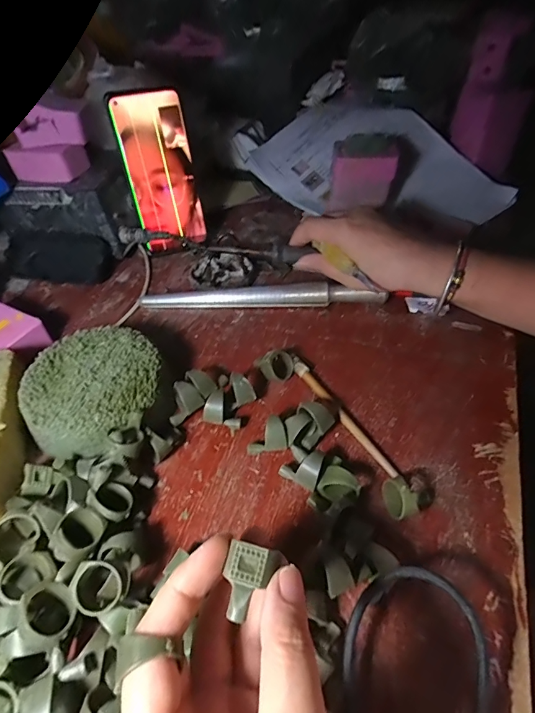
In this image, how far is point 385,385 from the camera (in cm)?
33.8

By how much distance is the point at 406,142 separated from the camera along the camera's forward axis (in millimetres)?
538

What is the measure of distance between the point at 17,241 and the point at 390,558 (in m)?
0.473

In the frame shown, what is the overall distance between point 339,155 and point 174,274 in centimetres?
22.8

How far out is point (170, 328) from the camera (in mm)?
392

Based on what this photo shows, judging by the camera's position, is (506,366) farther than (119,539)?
Yes

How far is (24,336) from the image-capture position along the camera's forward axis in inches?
13.83

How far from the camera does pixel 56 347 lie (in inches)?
12.62

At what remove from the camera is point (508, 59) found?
474 millimetres

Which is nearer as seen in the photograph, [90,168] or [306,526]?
[306,526]

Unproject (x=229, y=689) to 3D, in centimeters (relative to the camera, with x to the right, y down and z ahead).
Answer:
(-1.6, 13.9, 17.1)

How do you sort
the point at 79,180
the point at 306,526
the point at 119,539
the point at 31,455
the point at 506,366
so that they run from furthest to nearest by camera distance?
1. the point at 79,180
2. the point at 506,366
3. the point at 31,455
4. the point at 306,526
5. the point at 119,539

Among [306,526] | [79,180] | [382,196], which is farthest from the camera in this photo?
[382,196]

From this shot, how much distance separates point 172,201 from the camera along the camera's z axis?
0.450m

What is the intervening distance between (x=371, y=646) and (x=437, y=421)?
163mm

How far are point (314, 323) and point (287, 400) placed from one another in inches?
3.68

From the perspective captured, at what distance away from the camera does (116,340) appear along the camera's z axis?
32.2 cm

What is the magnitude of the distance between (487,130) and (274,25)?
280mm

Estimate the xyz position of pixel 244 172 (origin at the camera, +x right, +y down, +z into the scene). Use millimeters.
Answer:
(-32, -258, 573)

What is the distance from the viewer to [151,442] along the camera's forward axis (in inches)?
11.11

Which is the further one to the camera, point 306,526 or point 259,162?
point 259,162

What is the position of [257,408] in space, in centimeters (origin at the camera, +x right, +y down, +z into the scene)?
(-0.8, 4.2, 32.8)

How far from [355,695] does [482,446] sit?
18.1 centimetres
